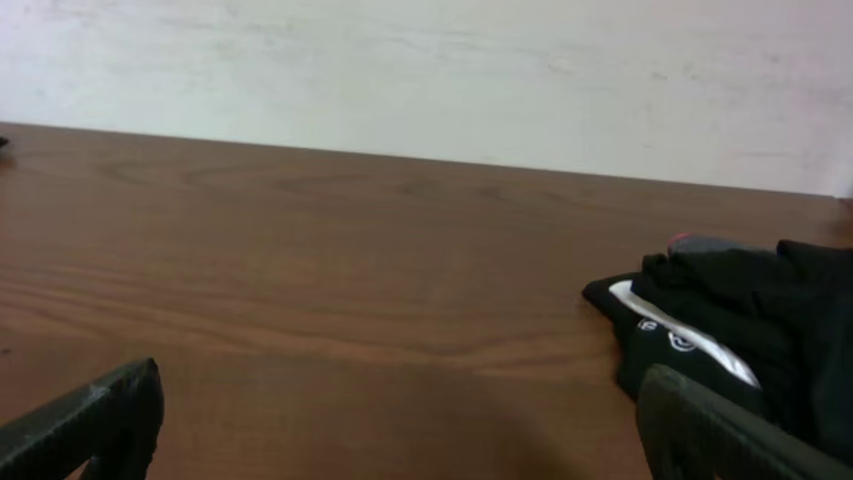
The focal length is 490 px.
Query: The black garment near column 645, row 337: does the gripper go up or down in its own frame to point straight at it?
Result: Down.
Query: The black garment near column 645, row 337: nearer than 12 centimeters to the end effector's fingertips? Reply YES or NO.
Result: NO.
